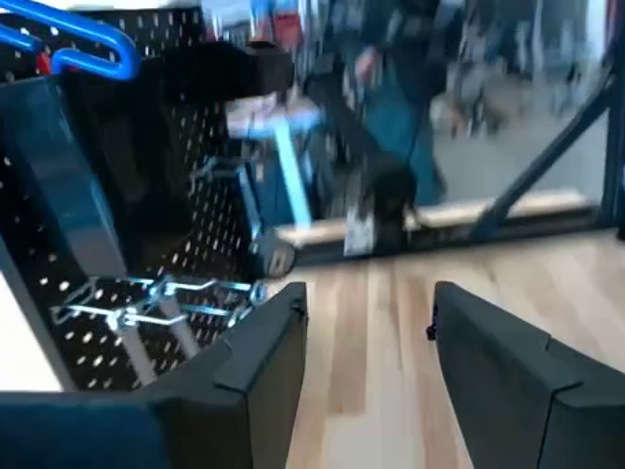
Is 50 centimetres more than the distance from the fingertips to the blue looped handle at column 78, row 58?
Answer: yes
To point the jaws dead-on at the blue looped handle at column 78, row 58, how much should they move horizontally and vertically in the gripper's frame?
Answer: left by 16.3 centimetres, up by 6.0 centimetres
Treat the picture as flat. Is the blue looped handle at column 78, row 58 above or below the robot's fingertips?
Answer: above
